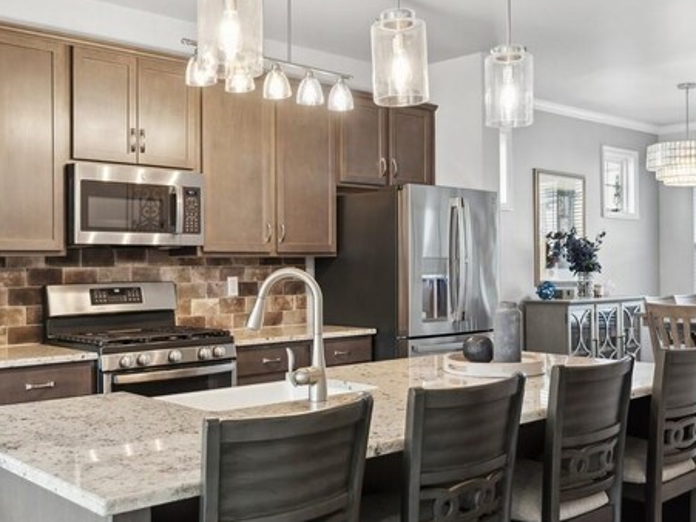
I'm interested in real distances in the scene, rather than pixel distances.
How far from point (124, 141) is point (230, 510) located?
9.56 ft

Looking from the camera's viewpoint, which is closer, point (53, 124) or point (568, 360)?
point (568, 360)

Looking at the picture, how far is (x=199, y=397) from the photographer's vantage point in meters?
2.53

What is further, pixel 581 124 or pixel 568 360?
pixel 581 124

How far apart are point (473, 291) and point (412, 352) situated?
0.64 meters

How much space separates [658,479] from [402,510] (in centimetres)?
106

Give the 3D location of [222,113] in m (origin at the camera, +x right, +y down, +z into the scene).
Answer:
(-0.70, -0.82, 4.38)

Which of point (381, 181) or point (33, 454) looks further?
point (381, 181)

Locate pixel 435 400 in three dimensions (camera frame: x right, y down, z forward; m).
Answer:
(0.20, 0.31, 1.74)

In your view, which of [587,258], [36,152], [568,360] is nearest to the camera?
[568,360]

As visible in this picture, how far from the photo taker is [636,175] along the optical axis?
26.2 feet

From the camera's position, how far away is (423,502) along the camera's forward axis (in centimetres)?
180

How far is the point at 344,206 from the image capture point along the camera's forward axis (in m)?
4.94

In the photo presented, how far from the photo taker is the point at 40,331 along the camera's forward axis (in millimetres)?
3962

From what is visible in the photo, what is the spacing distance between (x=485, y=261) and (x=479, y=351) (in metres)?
2.33

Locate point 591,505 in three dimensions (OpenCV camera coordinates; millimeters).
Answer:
(694, 696, 2225)

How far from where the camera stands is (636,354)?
6.81 meters

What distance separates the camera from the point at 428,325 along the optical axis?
4664mm

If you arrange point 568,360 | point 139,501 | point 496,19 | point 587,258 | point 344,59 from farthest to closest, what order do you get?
point 587,258 → point 344,59 → point 496,19 → point 568,360 → point 139,501

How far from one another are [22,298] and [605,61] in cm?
409

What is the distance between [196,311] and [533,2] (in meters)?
2.55

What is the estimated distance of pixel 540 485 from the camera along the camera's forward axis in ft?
7.24

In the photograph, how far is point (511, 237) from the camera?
6.34 meters
